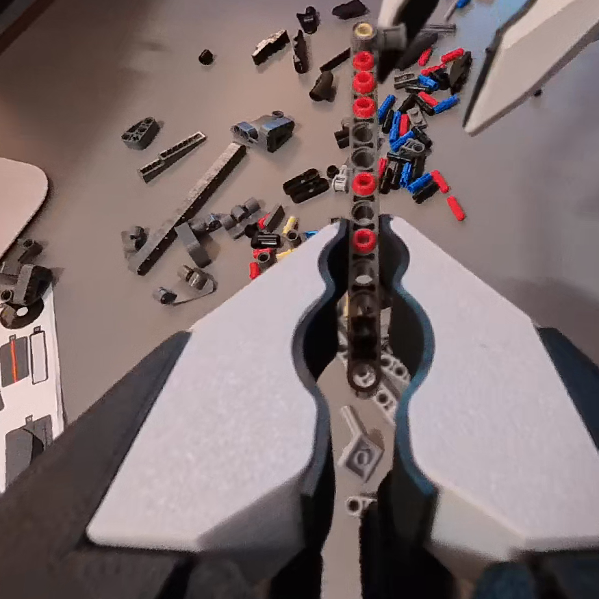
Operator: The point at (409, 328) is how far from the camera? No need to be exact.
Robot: ~4 in
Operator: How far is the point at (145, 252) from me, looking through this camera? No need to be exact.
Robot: ~13 in
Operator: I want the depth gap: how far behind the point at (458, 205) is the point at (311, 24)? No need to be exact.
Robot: ~4 in
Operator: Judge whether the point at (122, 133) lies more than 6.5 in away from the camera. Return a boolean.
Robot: true
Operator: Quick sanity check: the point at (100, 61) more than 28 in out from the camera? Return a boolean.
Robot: false
